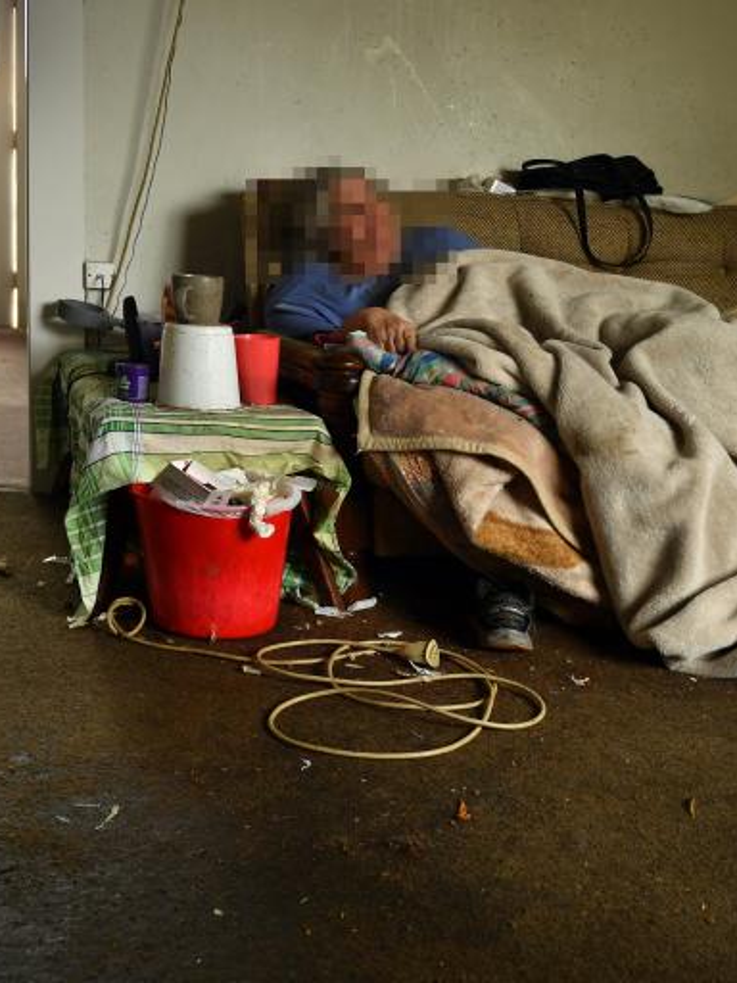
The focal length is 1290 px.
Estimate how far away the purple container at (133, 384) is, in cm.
238.9
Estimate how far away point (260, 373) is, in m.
2.45
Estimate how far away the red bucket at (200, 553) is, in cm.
212.1
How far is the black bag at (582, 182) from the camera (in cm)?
332.8
